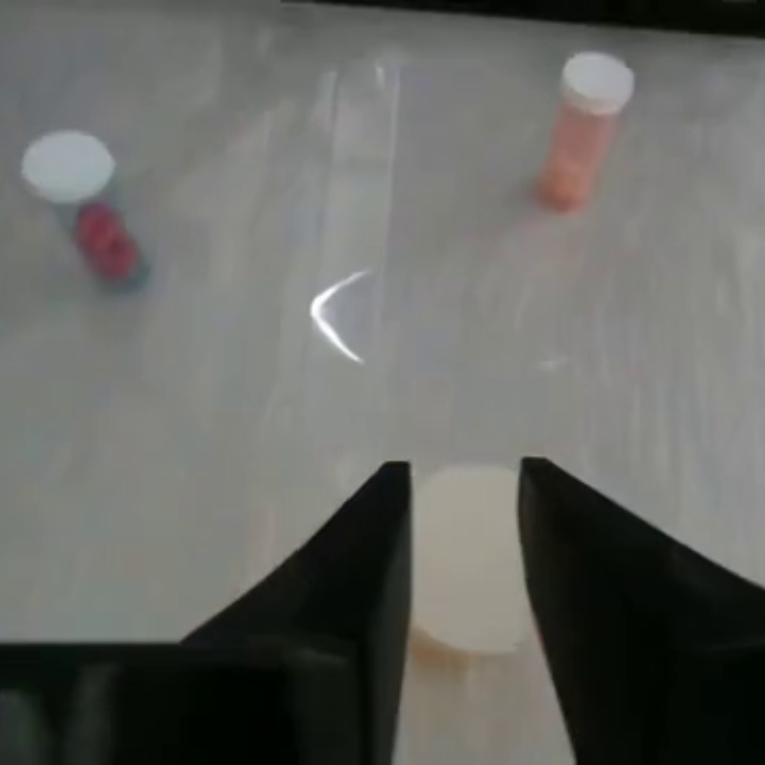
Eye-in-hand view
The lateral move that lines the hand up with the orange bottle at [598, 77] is 58 mm to the right.
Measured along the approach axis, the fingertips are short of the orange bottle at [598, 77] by 184 mm.
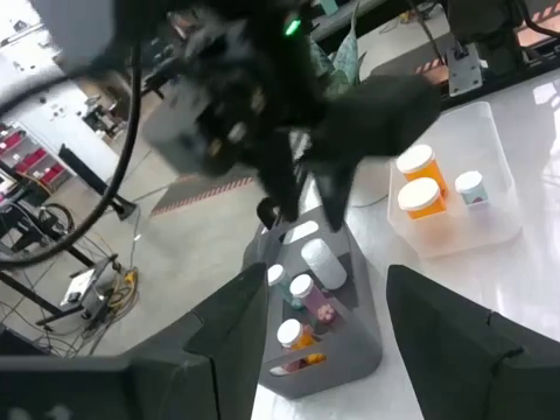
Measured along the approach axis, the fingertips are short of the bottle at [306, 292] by 258 mm.
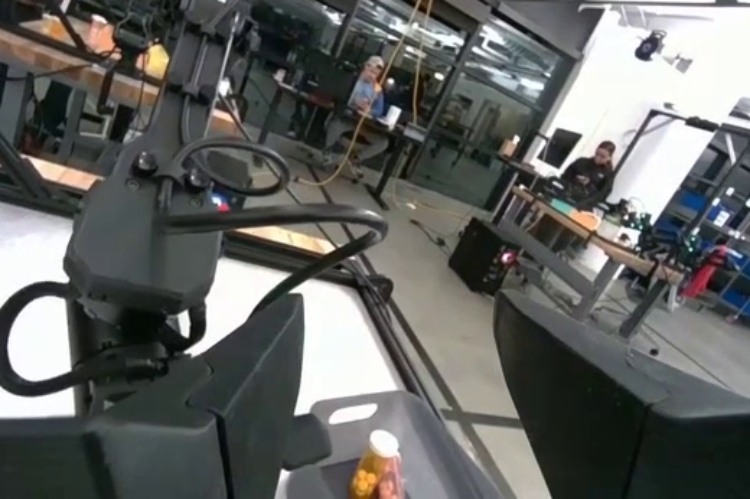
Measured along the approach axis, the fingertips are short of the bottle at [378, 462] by 236 mm.
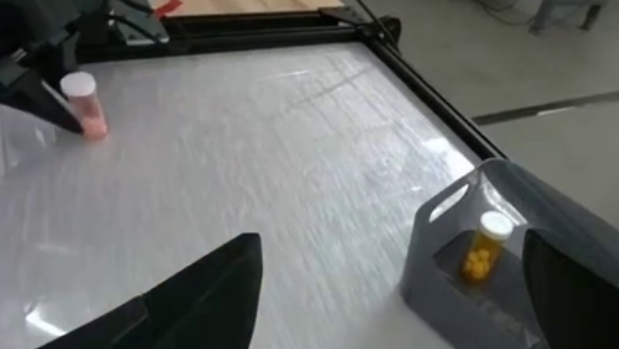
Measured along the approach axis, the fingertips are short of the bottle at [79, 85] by 329 mm.
